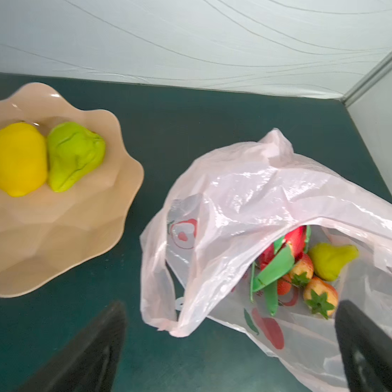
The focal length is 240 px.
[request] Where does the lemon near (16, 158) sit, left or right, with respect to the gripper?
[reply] left
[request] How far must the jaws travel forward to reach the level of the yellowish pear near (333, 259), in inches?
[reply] about 10.3 in
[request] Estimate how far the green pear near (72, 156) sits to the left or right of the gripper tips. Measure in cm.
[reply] left 19.8 cm
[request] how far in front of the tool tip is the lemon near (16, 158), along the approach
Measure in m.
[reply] about 0.208 m
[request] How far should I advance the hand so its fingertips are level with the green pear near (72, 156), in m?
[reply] about 0.228 m
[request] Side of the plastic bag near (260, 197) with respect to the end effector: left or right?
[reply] right
